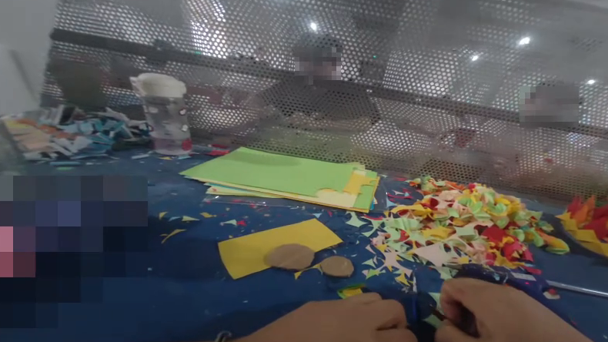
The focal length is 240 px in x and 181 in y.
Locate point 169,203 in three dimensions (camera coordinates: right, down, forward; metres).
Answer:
(-0.192, 0.066, 0.421)

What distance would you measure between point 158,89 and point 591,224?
98.3 centimetres

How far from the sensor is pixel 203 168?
21.53 inches

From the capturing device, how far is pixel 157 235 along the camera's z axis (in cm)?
35.2

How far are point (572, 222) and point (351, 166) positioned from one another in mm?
509

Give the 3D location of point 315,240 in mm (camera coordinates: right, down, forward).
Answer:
(16, 126, 335)

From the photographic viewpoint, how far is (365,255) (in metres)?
0.309

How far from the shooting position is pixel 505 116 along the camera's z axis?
1.197 meters

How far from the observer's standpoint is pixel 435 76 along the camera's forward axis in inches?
49.26

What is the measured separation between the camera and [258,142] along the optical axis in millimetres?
739

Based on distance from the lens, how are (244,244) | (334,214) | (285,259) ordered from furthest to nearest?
(334,214) → (244,244) → (285,259)

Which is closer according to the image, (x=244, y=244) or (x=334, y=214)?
(x=244, y=244)

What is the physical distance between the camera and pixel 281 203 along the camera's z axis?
439mm

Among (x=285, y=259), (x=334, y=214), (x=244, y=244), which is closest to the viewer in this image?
(x=285, y=259)

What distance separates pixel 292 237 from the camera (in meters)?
0.341

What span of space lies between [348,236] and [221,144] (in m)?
0.512

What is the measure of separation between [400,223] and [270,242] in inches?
7.83

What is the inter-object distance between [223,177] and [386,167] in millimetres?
401

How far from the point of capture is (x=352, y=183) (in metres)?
0.523

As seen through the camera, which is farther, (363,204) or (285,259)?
(363,204)

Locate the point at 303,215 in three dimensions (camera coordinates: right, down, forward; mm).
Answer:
(0, 95, 404)

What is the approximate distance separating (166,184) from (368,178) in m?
0.380
